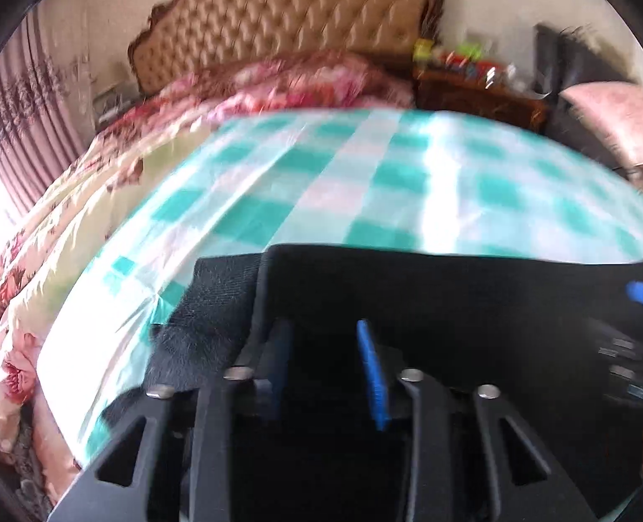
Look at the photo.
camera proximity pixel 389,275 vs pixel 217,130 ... Pixel 389,275.
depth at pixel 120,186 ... 34cm.
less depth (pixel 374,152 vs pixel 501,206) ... Pixel 501,206.
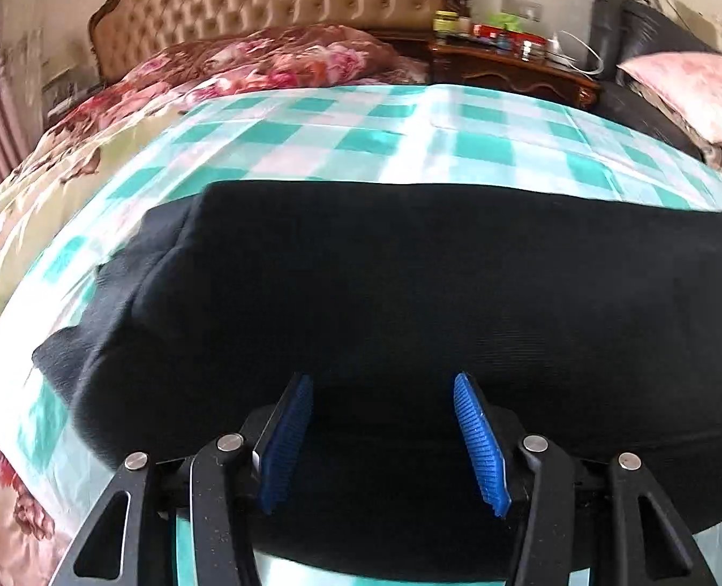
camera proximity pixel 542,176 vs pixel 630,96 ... Pixel 542,176.
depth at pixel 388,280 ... 14cm.
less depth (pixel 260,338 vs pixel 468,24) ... Pixel 260,338.
